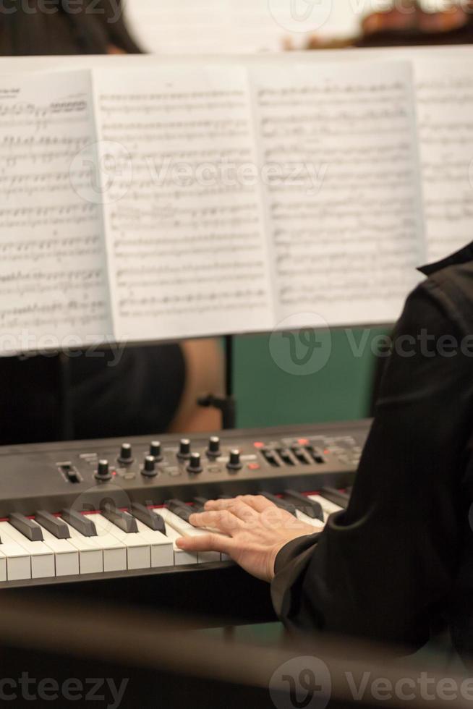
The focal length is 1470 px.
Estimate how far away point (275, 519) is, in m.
1.342
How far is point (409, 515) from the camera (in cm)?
111.3
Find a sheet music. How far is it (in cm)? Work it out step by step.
Pixel: (183, 203)
Edges: (168, 69), (198, 333)
Size in pixels = √((198 - 168)² + (333 - 69)²) = 266 px
Actual size ≈ 29.0 cm
Depth = focal length × actual size / size in pixels = 1470 × 29.0 / 266 = 160.3 cm
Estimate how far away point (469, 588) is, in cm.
114.0
